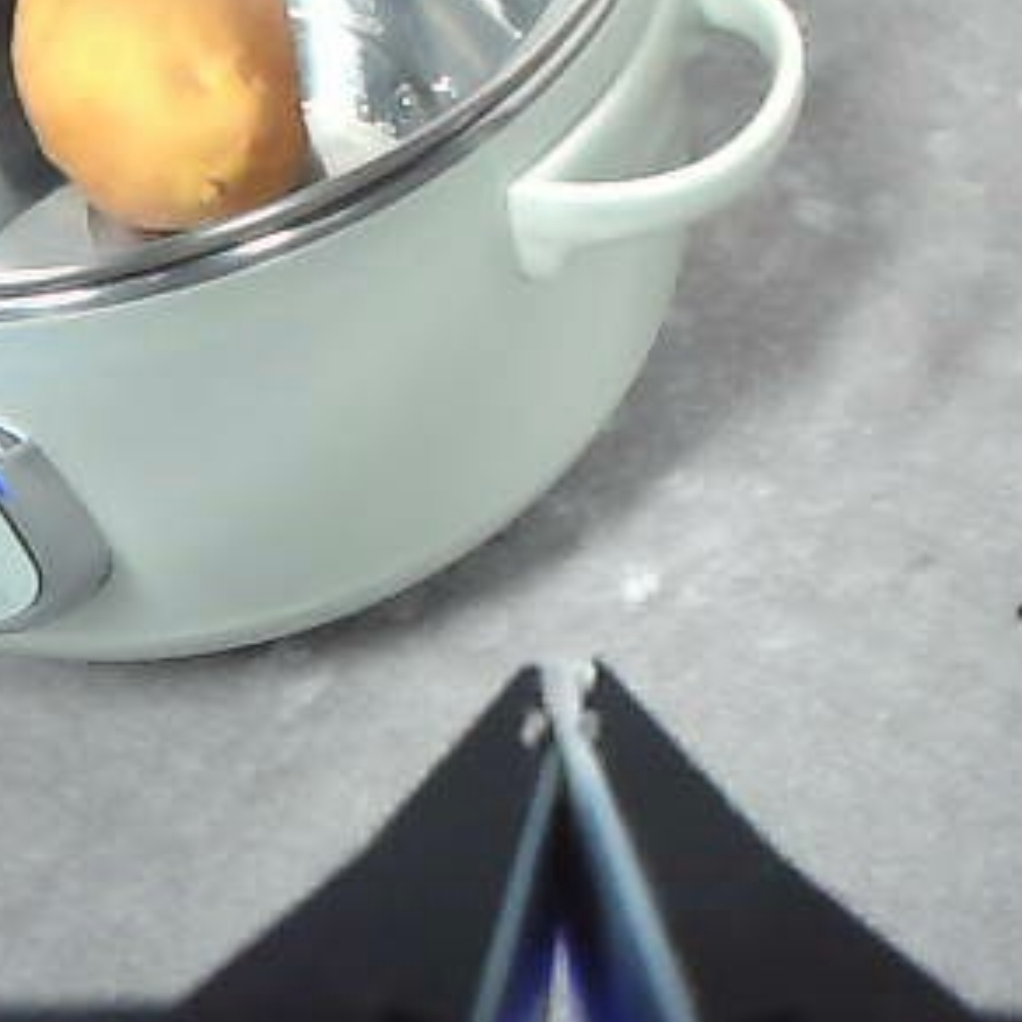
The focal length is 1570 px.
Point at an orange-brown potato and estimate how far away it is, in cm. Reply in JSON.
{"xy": [159, 89], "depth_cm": 33.7}
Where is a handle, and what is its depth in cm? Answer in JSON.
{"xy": [561, 215], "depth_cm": 27.9}
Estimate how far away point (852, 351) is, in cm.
40.6
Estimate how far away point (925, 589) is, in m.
0.364
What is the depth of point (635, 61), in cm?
29.8
